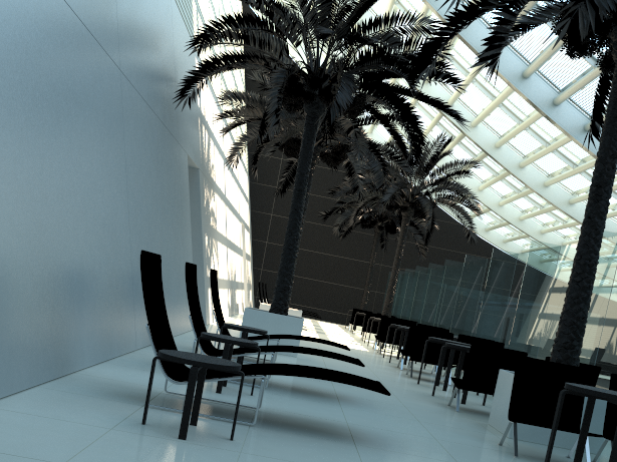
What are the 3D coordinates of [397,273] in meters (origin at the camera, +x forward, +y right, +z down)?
(28.34, 2.87, 1.35)

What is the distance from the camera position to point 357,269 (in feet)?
131

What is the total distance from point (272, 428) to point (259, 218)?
110ft

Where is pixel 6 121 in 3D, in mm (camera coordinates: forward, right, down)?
(6428, -2097, -733)

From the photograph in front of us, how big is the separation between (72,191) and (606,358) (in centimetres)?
707

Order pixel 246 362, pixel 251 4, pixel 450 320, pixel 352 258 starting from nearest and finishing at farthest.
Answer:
pixel 246 362 → pixel 251 4 → pixel 450 320 → pixel 352 258

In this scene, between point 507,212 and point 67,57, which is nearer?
point 67,57

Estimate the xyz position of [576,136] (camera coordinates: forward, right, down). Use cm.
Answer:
(2128, 634, -219)

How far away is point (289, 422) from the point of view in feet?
23.2

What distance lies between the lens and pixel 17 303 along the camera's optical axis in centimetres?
629

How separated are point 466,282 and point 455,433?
12085mm

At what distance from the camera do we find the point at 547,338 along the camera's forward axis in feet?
46.3

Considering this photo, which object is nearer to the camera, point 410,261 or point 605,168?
point 605,168

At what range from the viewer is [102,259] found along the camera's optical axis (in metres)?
9.15

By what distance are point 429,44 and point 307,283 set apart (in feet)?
96.9

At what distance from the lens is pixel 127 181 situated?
1085cm

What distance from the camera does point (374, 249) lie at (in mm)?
36671

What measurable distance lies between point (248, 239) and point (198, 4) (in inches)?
671

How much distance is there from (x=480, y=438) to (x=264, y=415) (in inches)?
93.8

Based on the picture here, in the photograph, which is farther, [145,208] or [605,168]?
[145,208]

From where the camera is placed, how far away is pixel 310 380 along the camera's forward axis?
11.0 metres

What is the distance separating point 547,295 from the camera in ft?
47.7

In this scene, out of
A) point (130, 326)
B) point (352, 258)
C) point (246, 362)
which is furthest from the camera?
point (352, 258)
